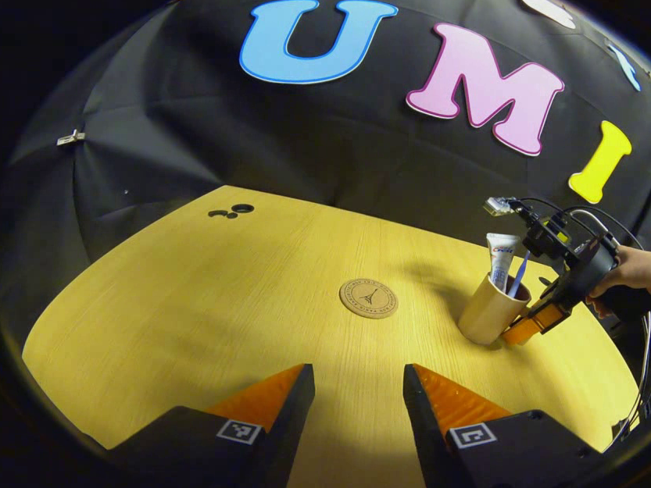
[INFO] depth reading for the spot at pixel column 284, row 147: 22.1 inches
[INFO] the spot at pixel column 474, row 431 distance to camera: 2.1 inches
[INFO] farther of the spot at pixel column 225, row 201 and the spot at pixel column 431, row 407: The spot at pixel column 225, row 201
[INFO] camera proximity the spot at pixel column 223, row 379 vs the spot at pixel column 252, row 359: The spot at pixel column 223, row 379
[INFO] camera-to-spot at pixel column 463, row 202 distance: 22.2 inches
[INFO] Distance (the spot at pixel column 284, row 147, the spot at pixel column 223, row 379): 21.6 inches
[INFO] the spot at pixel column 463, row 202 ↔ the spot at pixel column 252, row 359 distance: 23.8 inches
